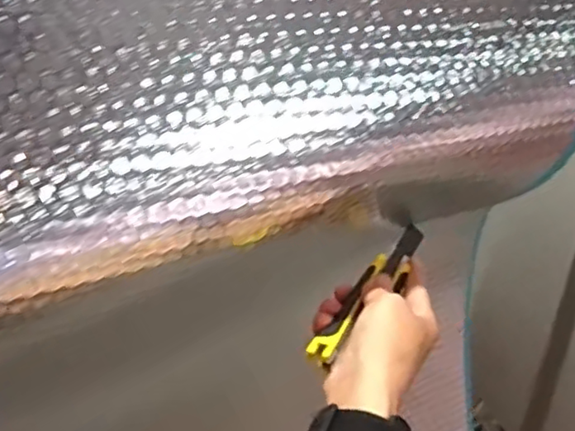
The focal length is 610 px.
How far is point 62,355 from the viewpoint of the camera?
0.400m

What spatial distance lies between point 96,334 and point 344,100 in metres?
0.252

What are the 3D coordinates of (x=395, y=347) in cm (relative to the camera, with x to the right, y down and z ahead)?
(6.7, 8.3, 38.2)

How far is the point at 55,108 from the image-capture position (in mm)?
325

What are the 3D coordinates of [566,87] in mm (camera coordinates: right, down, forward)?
(206, -94, 454)

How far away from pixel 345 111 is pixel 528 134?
5.47 inches

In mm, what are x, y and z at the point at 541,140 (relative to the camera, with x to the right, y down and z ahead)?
(196, -58, 473)

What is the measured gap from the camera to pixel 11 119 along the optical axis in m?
0.319

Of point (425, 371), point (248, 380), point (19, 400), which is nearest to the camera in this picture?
point (19, 400)

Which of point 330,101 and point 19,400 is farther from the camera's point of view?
point 330,101

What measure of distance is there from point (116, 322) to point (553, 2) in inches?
15.02

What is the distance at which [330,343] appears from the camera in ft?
1.386

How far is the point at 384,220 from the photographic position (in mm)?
509

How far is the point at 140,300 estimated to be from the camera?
41.9 centimetres

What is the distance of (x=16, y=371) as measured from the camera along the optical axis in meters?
0.389

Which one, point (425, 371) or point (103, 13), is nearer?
point (103, 13)

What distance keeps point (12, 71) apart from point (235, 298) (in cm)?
20.6

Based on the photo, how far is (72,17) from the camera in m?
0.326

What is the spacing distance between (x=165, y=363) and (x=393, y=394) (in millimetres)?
155

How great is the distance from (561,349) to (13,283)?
2.471 feet

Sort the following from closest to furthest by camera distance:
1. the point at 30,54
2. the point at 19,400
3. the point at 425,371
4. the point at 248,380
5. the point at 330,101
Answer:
the point at 30,54, the point at 19,400, the point at 248,380, the point at 330,101, the point at 425,371

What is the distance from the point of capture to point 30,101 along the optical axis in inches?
12.65

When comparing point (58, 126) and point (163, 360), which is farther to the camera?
point (163, 360)
